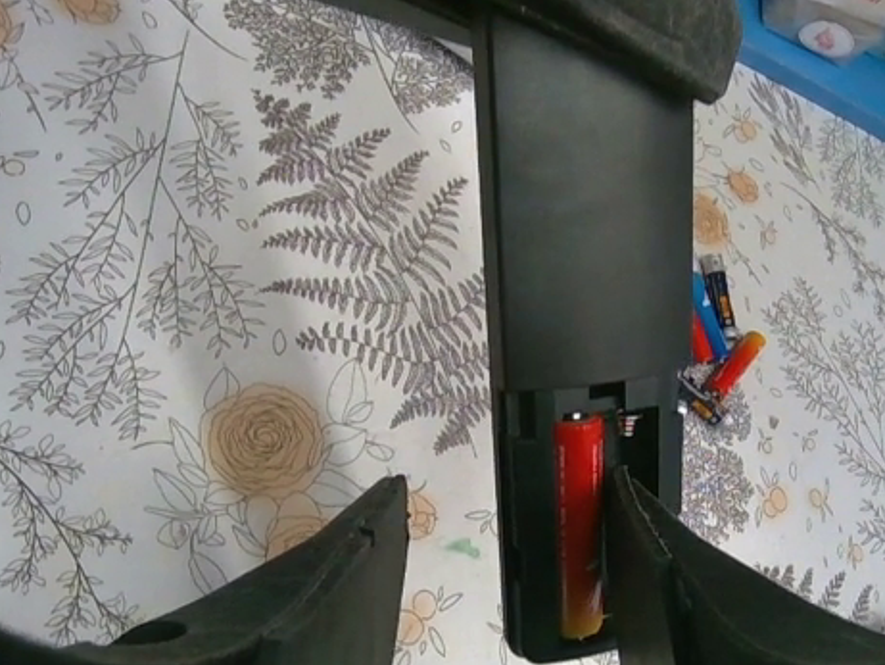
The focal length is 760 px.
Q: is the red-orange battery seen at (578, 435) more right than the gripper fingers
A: yes
